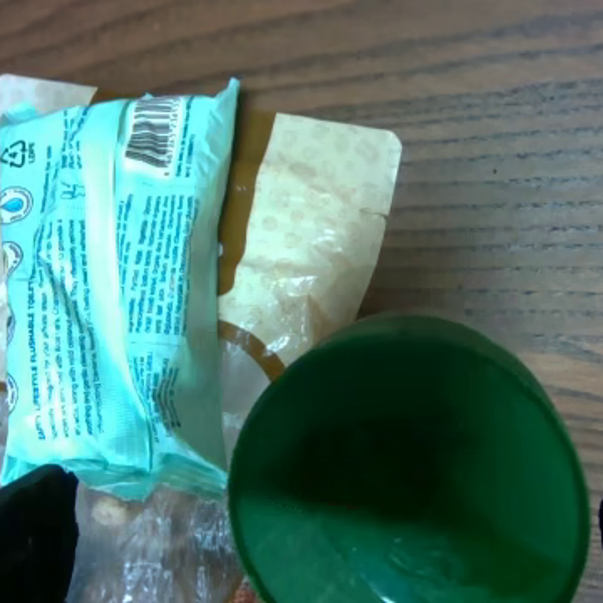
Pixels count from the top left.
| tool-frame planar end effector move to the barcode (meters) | left by 0.060, up by 0.045 |
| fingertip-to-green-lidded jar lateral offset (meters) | right by 0.011 |
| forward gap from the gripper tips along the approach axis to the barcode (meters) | 0.090 |
